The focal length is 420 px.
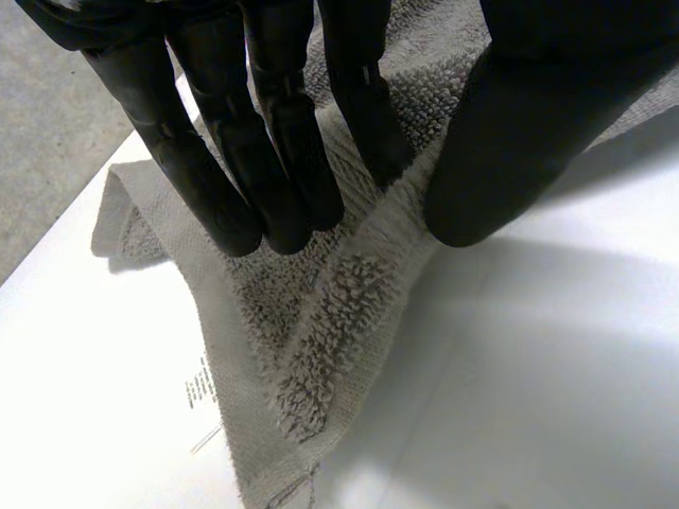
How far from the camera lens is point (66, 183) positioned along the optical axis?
1.663 feet

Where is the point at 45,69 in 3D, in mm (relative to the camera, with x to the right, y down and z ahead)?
(-339, -217, 474)

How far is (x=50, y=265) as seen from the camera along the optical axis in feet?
1.397

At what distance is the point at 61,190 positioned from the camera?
19.84 inches

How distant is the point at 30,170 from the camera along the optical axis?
18.92 inches

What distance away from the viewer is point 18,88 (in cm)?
46.1

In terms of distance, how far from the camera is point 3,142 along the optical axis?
0.460 metres

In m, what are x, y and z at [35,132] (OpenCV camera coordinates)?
(-0.353, -0.146, 0.478)

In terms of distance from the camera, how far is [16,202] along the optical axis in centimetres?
47.7

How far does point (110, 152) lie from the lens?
0.534 meters

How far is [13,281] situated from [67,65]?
25.9 cm

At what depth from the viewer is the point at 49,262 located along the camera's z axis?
1.421 ft

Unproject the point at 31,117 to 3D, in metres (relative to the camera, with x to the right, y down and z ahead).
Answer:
(-0.354, -0.162, 0.473)
